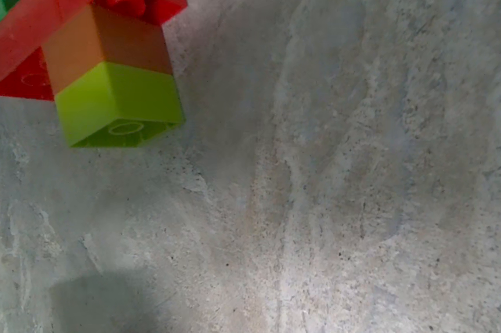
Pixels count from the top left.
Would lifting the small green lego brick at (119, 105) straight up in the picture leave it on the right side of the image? No
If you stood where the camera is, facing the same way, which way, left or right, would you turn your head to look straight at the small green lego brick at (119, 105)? Left
